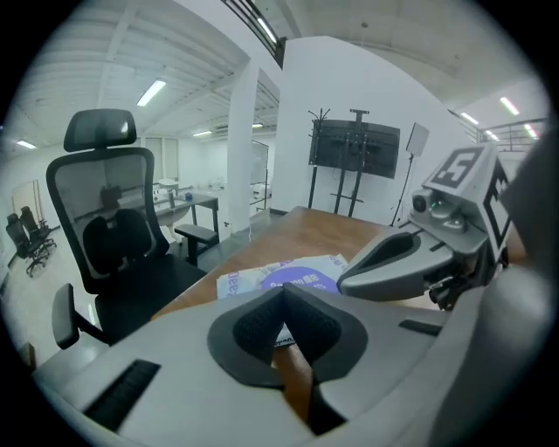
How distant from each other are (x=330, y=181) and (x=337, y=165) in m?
0.333

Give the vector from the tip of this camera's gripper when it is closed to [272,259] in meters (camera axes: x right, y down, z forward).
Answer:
(-0.027, 0.022, 0.143)

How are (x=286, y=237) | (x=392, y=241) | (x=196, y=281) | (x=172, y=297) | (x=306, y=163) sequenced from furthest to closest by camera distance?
1. (x=306, y=163)
2. (x=196, y=281)
3. (x=172, y=297)
4. (x=286, y=237)
5. (x=392, y=241)

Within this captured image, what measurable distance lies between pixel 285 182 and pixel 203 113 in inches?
142.36

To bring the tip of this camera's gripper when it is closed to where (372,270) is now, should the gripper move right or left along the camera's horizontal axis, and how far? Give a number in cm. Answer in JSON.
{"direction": "right", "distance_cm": 6.8}

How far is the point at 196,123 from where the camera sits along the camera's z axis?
142.76 inches

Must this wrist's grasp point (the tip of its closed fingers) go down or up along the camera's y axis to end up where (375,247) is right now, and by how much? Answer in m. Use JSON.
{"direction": "up", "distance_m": 0.027}

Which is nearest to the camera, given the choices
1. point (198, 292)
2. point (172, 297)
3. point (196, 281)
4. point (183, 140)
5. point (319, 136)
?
point (198, 292)

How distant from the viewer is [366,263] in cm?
11.0

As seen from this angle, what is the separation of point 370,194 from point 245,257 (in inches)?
85.82

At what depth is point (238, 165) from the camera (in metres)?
1.506

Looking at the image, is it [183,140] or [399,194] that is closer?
[399,194]

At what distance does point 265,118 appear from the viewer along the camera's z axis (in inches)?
134.36

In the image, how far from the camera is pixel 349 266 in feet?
0.387

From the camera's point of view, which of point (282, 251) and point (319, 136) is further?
point (319, 136)

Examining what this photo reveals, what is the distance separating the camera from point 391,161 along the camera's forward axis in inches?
52.51

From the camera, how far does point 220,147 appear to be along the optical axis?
4.819 meters

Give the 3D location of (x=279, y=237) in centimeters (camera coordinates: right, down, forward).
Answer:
(-0.4, 4.1, 32.8)

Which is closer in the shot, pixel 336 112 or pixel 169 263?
pixel 169 263

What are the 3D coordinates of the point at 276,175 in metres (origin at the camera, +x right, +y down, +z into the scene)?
(-0.095, -0.824, 2.297)

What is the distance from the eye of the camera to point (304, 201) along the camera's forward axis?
2.262m

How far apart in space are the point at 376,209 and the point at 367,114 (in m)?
1.526

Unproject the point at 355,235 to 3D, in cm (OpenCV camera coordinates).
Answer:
(22.3, 4.2, 37.1)

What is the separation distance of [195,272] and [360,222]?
0.752 m

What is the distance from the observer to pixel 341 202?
2002 mm

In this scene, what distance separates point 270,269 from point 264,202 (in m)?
3.672

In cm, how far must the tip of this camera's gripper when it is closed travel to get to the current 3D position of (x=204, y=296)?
14.2
